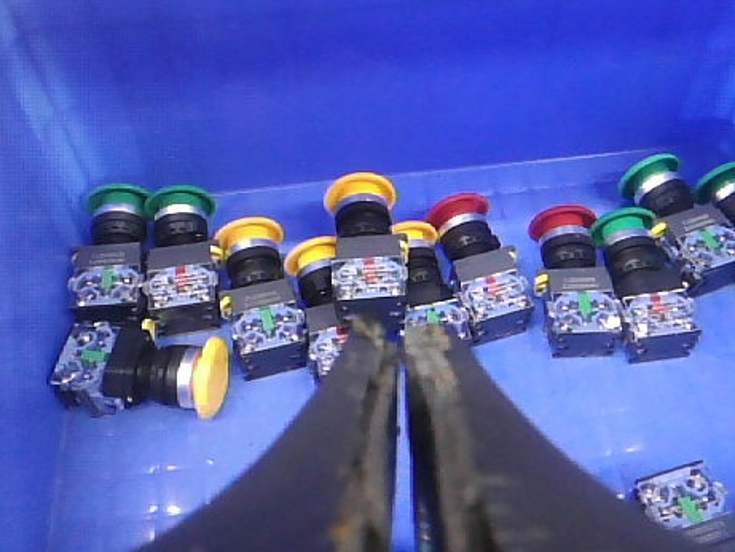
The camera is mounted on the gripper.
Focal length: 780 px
How far back from the lens is the spot at (555,206), in centimetres? Answer in JSON.
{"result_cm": 42.0}
How far does the camera sit from the spot at (94,59), in centimetres? Answer in JSON.
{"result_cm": 38.0}
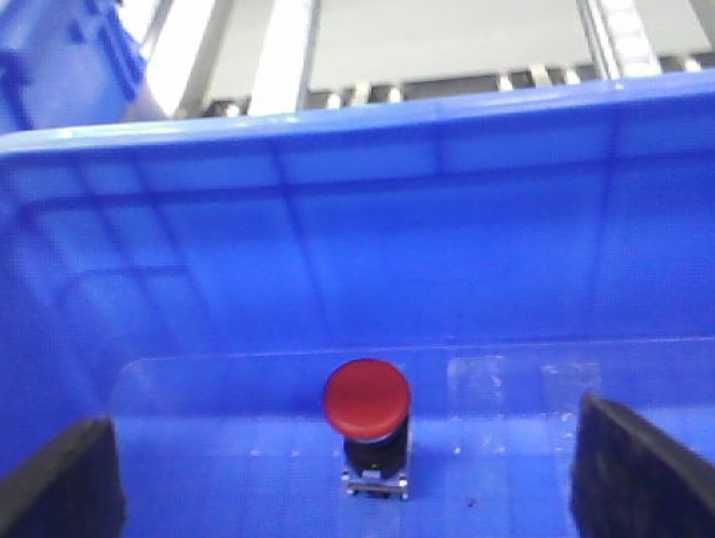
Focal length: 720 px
How far back from the lens is the spot at (561,228), in centimetres? Answer in JSON.
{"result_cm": 32.9}
How far does the camera sit from the spot at (190,18), in centimetres? Answer in JSON.
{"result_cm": 68.6}
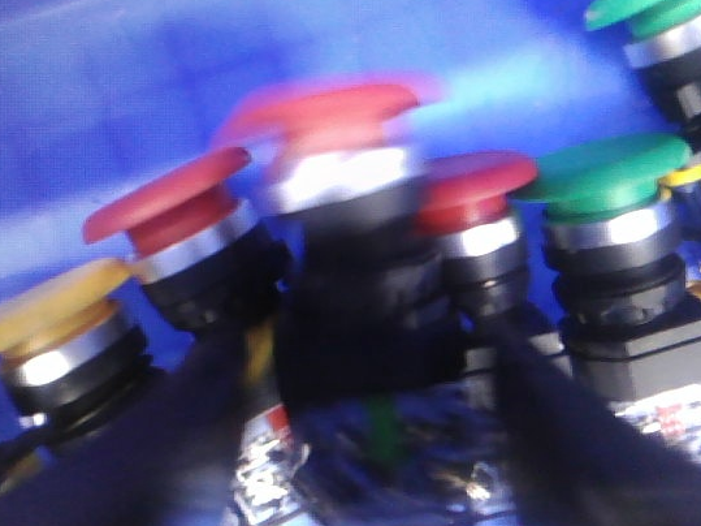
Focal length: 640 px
How far back from the lens is the spot at (358,415), in centimetres? Answer in JSON.
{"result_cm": 9.9}
How far does the camera sit from the spot at (644,304), in centimetres? Answer in JSON.
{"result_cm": 12.6}
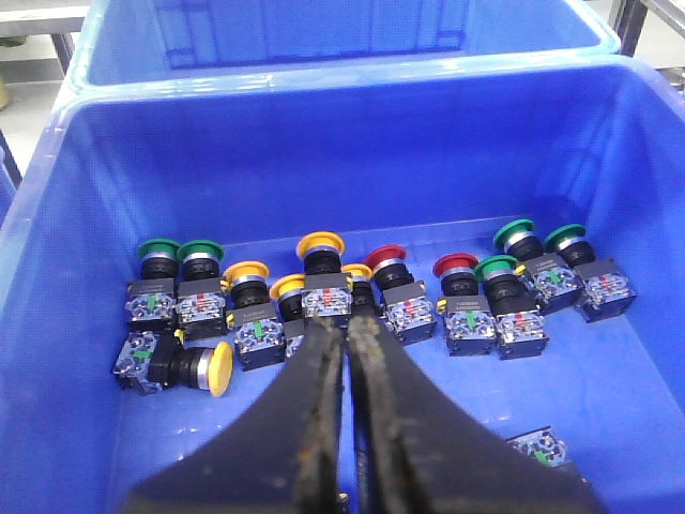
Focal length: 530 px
How far back from the lens is the spot at (424,424), in centimetres? Answer in JSON.
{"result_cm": 7.0}
How far does the camera sit from the spot at (550,228), in centimetres? Answer in JSON.
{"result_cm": 48.2}
